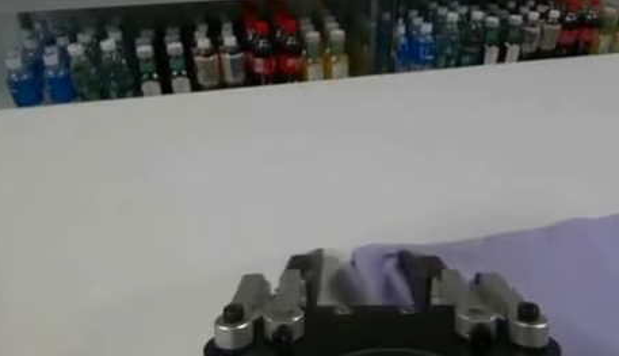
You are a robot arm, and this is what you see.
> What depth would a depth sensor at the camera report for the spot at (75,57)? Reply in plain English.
Estimated at 1085mm.
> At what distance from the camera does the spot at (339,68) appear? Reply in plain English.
Somewhere near 1244mm.
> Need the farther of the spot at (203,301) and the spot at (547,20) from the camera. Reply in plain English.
I'd go with the spot at (547,20).
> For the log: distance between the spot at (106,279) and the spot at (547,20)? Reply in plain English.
It comes to 1469mm.
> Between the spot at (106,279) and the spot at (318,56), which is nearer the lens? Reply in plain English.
The spot at (106,279) is closest.
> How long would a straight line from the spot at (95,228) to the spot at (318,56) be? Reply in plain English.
approx 1039mm
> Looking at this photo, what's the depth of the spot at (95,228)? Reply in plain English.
Somewhere near 262mm.
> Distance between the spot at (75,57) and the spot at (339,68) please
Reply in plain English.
Straight line: 662mm.
